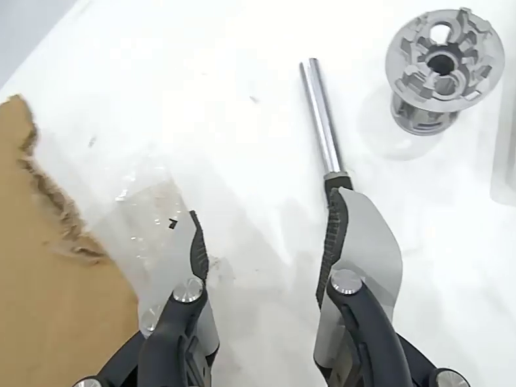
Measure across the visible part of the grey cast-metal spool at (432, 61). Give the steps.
Actual span ≈ 5.4 cm
Endpoints: (404, 26), (470, 106)
Apparent span = √((470 − 404)² + (106 − 26)²) = 104 px
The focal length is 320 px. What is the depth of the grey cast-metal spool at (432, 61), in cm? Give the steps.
Depth = focal length × actual span ÷ apparent span = 320 × 5.4 ÷ 104 = 16.6 cm
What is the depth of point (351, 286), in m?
0.084
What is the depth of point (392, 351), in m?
0.070
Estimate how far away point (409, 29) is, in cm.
15.9
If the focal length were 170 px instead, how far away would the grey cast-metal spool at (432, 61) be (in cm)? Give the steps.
Depth = focal length × actual span ÷ apparent span = 170 × 5.4 ÷ 104 = 8.8 cm
